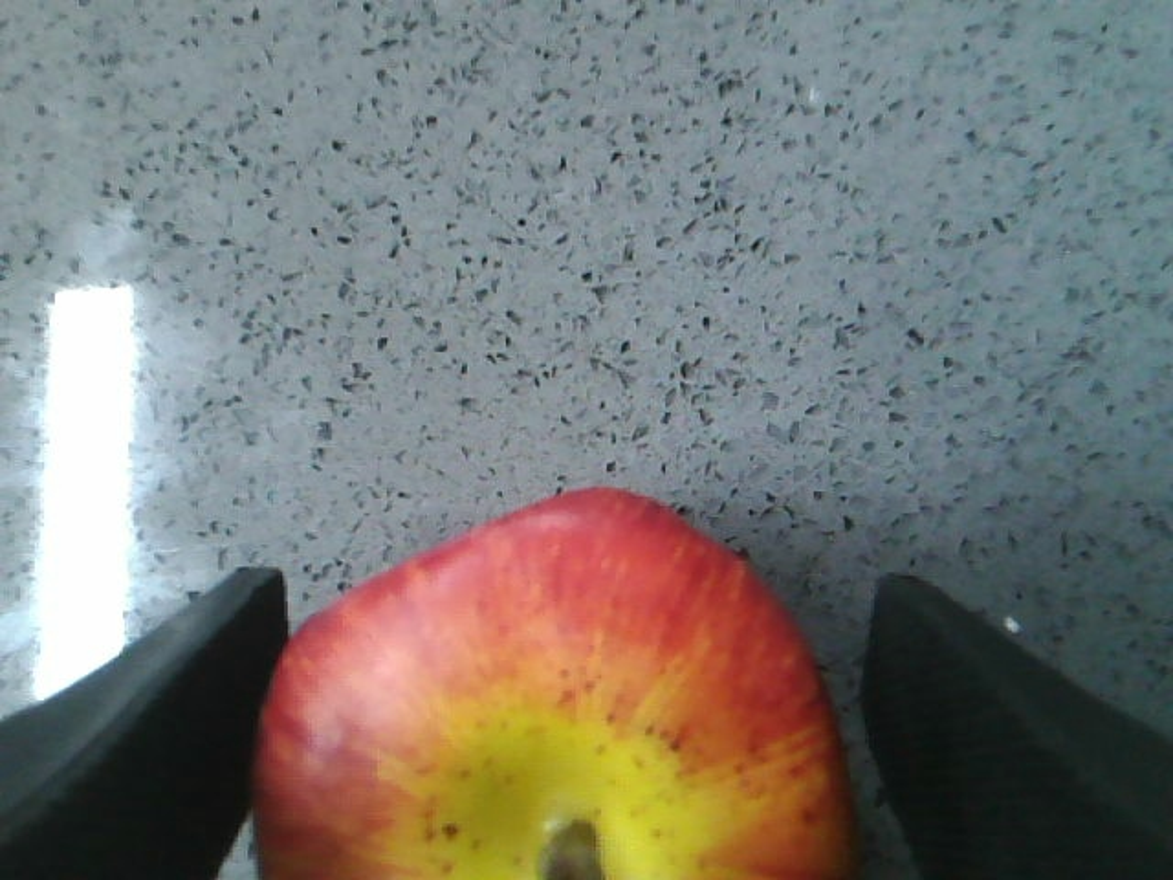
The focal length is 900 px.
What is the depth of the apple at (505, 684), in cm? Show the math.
Actual size ≈ 6.0 cm
Edge pixels: (272, 684), (822, 684)
Apparent size = 822 − 272 = 550 px
Distance from the camera = focal length × actual size / apparent size = 900 × 6.0 / 550 = 9.8 cm
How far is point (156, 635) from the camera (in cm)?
10.0
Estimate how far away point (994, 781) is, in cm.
8.4
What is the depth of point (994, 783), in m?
0.084
